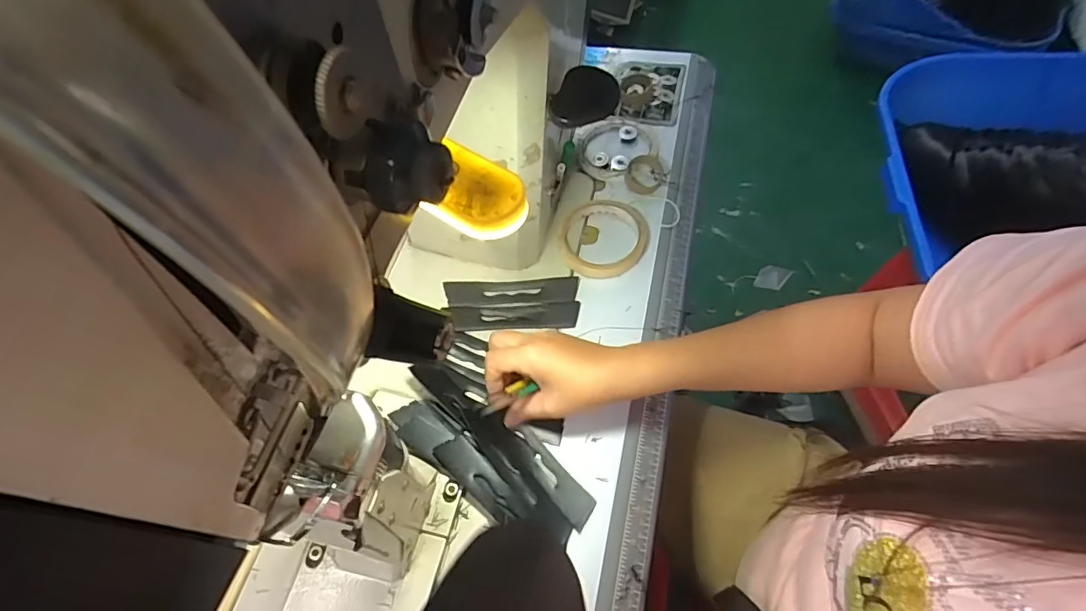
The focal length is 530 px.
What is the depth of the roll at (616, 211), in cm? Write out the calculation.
Edge pixels: (557, 239), (650, 239)
Physical span ≈ 9.5 cm
Apparent span = 650 - 557 = 93 px
Distance = focal length * physical span / apparent span = 530 * 9.5 / 93 = 54.1 cm
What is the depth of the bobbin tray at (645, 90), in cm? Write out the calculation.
Edge pixels: (616, 75), (682, 75)
Physical span ≈ 8.1 cm
Apparent span = 682 - 616 = 66 px
Distance = focal length * physical span / apparent span = 530 * 8.1 / 66 = 65.0 cm
